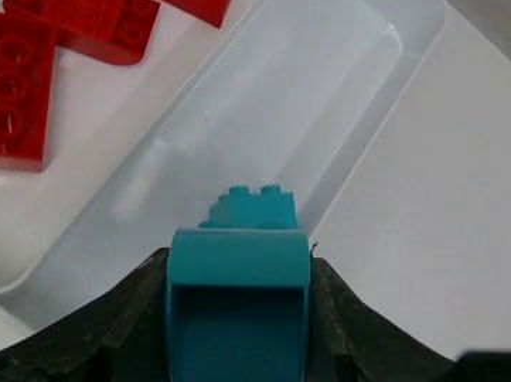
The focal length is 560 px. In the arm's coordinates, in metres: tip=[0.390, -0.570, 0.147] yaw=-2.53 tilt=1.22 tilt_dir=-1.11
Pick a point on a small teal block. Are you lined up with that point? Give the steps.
Small teal block: pixel (237, 275)
Where the gripper would land if it went straight down: (240, 268)
Offset right in the picture ≈ -0.010 m
Offset up in the picture ≈ -0.007 m
Picture right, in the arm's axes = (cos(yaw), sin(yaw)) = (cos(-2.53), sin(-2.53)) = (-0.819, -0.574)
Picture up, in the arm's axes = (-sin(yaw), cos(yaw)) = (0.574, -0.819)
Move = offset right * picture right + offset up * picture up = -0.010 * (-0.819, -0.574) + (-0.007) * (0.574, -0.819) = (0.004, 0.011) m
New position = tip + move = (0.390, -0.570) + (0.004, 0.011) = (0.394, -0.559) m
Length of the move = sqrt(0.004^2 + 0.011^2) = 0.012 m
Lined up (within 0.02 m)? 0.012 < 0.02, so yes
